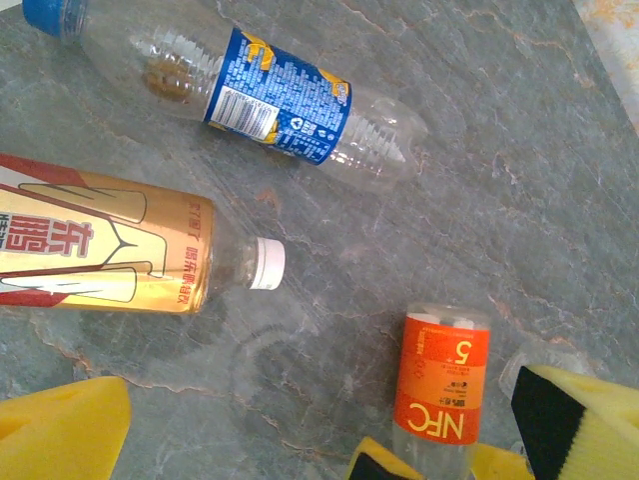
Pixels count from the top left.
Prompt: The gripper needs to line up with the white cap seen at (272, 255); what side-to-side move does that take?
A. left by 2.7 cm B. right by 2.7 cm
Response: A

Prompt: does the blue-labelled bottle seen at (174, 55) fall within 50 cm of gripper tips
A. Yes B. No
Response: A

Prompt: Would the white cap seen at (272, 255) remain out ahead of the end effector after it moves 20 cm forward?
A. Yes B. No
Response: B

